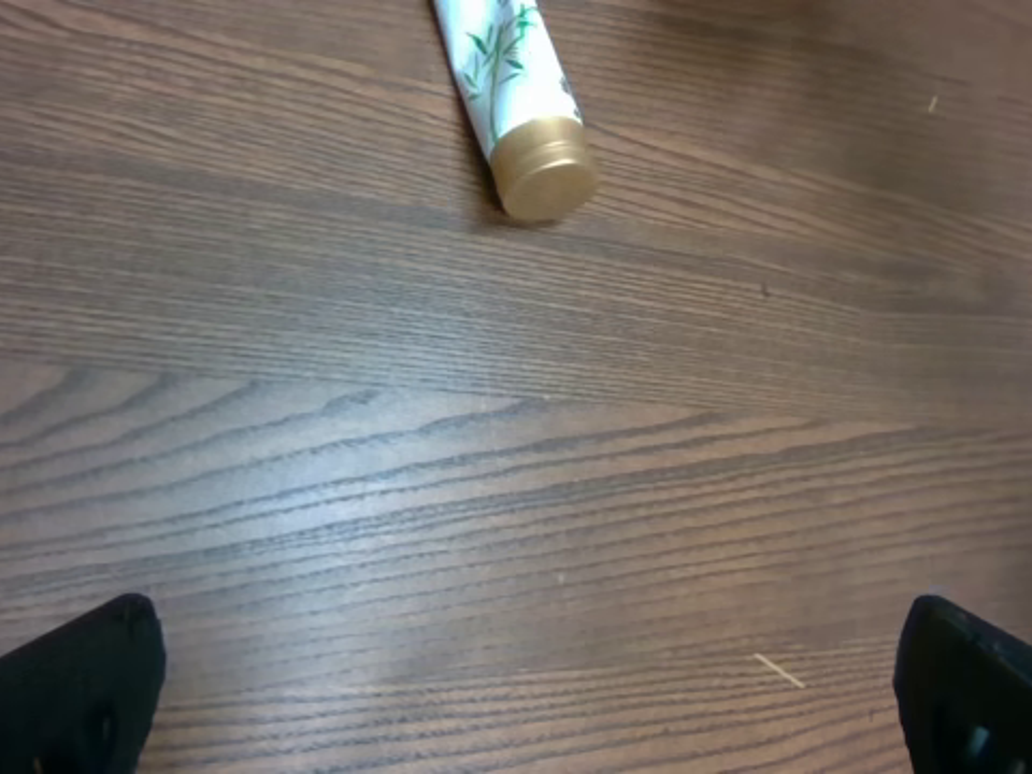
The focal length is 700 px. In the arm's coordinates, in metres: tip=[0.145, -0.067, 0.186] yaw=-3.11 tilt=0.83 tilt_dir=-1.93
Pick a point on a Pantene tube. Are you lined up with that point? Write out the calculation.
Pantene tube: at (504, 63)
Where the gripper would land if it went straight down: (316, 609)
Gap right in the image ≈ 0.059 m
Gap up in the image ≈ 0.249 m
Image right, in the arm's axes = (cos(yaw), sin(yaw)) = (cos(-3.11), sin(-3.11)) = (-1.000, -0.032)
Image up, in the arm's axes = (-sin(yaw), cos(yaw)) = (0.032, -1.000)
Move = gap right × image right + gap up × image up = 0.059 × (-1.000, -0.032) + 0.249 × (0.032, -1.000) = (-0.051, -0.251) m
Goal = tip + move = (0.145, -0.067) + (-0.051, -0.251) = (0.094, -0.318) m
Distance to move = √((-0.051)² + (-0.251)²) = 0.256 m
Lined up (within 0.02 m)? 0.256 ≥ 0.02, so no
